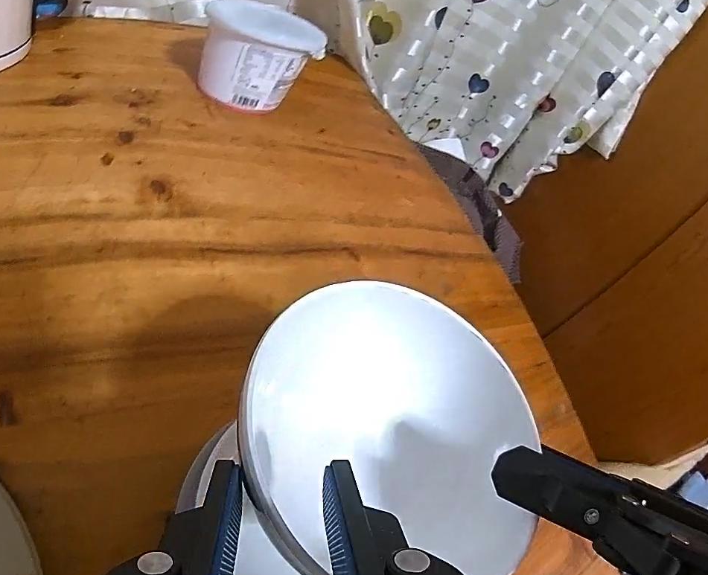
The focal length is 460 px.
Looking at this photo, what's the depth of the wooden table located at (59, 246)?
231 mm
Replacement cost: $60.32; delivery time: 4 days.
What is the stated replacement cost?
The stated replacement cost is $60.32.
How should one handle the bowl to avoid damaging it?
Grip the rim firmly but gently.
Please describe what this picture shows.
A black gripper is positioned at a tilted white bowl above a wooden table, with a small labelled white tub farther back and a heart-patterned curtain beyond the table.
